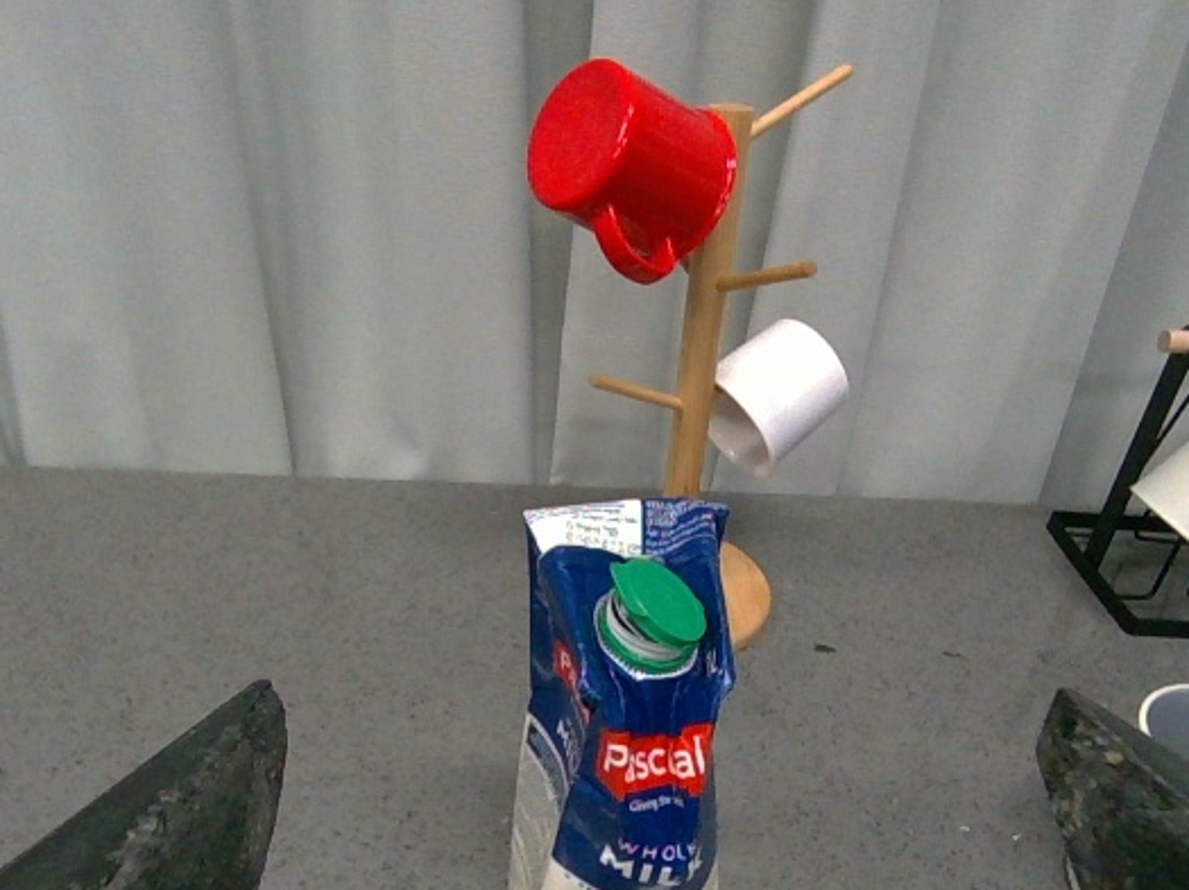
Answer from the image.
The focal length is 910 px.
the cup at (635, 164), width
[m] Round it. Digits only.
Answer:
0.07
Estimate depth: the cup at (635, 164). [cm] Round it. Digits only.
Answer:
38
